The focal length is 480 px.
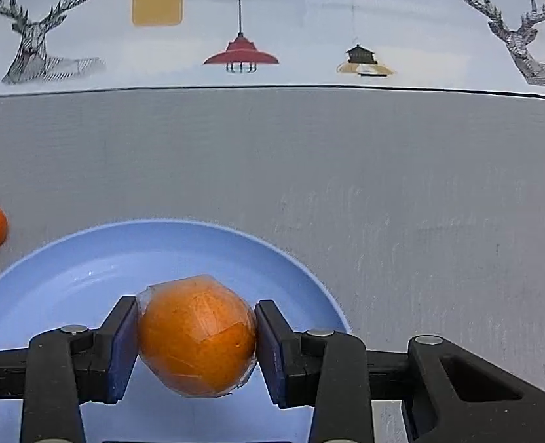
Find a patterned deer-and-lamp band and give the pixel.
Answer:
[236,18]

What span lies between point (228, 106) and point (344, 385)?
1.267 ft

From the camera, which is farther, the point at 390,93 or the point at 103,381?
the point at 390,93

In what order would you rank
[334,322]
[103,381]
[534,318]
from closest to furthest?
[103,381] → [334,322] → [534,318]

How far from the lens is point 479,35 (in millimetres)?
554

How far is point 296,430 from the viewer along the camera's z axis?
20.7cm

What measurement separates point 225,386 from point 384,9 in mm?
533

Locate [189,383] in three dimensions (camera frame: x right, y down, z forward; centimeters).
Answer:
(-2.0, 4.2, 12.1)

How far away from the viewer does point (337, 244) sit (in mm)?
308

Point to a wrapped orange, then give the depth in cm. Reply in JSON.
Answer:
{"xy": [196, 336], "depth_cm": 12.1}

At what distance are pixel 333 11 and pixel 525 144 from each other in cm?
27.0

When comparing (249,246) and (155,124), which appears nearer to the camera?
(249,246)

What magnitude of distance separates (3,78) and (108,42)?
0.13 meters

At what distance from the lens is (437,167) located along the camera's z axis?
377mm

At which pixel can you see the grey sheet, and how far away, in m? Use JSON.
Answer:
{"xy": [465, 215], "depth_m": 0.333}

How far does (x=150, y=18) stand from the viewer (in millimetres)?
525

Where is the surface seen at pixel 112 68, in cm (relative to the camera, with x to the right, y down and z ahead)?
(-16.9, -16.5, 49.4)

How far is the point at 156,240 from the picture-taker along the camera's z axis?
0.28m

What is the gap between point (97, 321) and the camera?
250 millimetres

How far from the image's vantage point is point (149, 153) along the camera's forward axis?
0.38 meters
